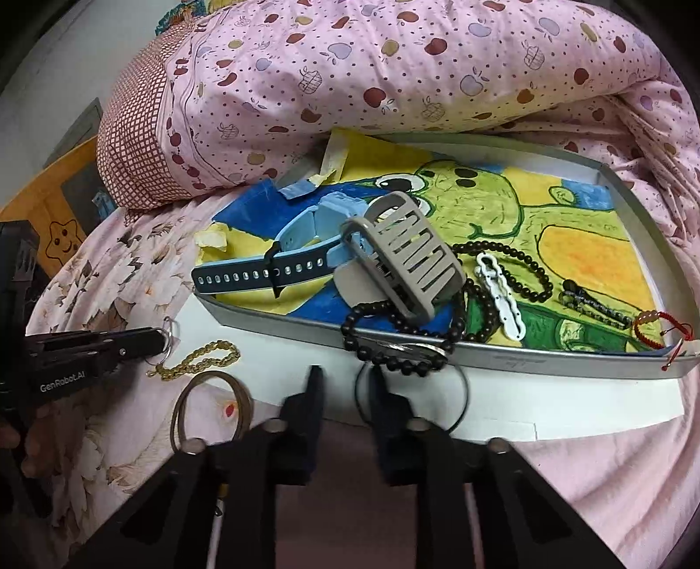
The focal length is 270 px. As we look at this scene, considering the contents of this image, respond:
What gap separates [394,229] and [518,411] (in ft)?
0.33

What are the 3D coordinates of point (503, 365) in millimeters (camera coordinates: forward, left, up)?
(104, -69, -35)

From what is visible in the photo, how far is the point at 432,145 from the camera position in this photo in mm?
263

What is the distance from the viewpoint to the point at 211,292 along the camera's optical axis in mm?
141

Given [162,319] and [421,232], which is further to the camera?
[162,319]

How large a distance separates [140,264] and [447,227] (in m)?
0.33

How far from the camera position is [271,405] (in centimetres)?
12.1

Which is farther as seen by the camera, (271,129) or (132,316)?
(271,129)

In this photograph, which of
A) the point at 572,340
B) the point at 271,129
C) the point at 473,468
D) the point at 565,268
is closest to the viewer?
the point at 473,468

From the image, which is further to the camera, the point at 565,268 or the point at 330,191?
the point at 330,191

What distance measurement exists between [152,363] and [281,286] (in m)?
0.12

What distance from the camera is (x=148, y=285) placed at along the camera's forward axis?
0.21 m

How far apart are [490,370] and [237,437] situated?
0.13 m

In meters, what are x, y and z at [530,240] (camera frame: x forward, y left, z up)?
(0.167, -0.134, 0.035)

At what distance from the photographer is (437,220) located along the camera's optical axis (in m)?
0.20

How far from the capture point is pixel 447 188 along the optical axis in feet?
0.76

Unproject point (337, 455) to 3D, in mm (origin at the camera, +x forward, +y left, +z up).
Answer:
(100, 5, -73)

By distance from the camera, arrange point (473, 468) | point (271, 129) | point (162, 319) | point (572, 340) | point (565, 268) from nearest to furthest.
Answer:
point (473, 468) → point (572, 340) → point (565, 268) → point (162, 319) → point (271, 129)

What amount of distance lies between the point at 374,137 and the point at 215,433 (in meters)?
0.30

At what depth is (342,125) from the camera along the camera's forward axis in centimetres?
23.0

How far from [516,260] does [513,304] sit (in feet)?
0.15

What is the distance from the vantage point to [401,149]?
0.894 feet

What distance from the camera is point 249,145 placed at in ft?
0.80
